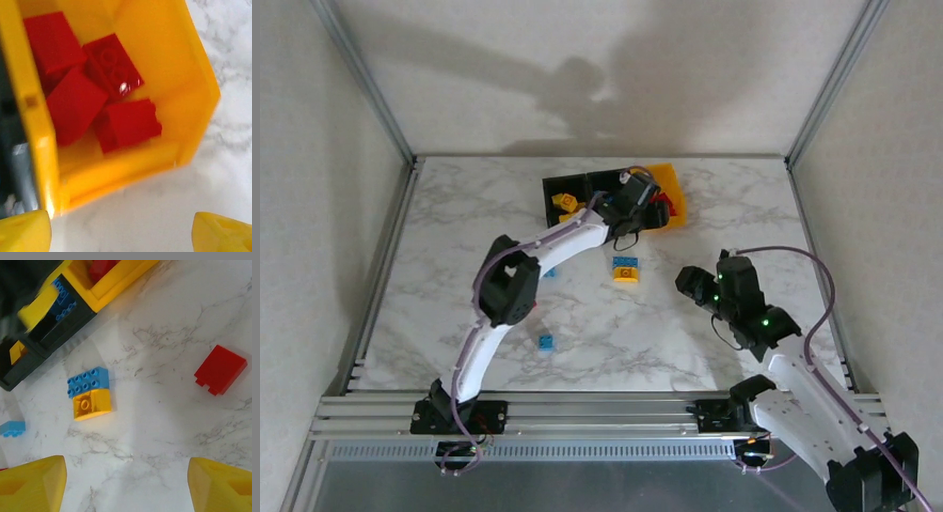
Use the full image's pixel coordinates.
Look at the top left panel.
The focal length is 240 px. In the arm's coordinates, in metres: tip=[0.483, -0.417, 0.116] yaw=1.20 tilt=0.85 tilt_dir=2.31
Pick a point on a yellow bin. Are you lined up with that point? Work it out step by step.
Yellow bin: pixel (183, 75)
Where the gripper would land if lowered vertically: (63, 213)
Error right in the picture ≈ 0.061 m
Error up in the picture ≈ 0.094 m
Picture right, in the arm's axes = (cos(yaw), sin(yaw)) = (cos(1.20), sin(1.20)) = (0.362, 0.932)
Picture up, in the arm's axes = (-sin(yaw), cos(yaw)) = (-0.932, 0.362)
Move = error right × picture right + error up × picture up = 0.061 × (0.362, 0.932) + 0.094 × (-0.932, 0.362) = (-0.066, 0.091) m
New position = tip + move = (0.483, -0.417) + (-0.066, 0.091) = (0.417, -0.326) m
Length of the move = √((-0.066)² + 0.091²) = 0.112 m
Lined up (within 0.02 m)? 0.112 ≥ 0.02, so no
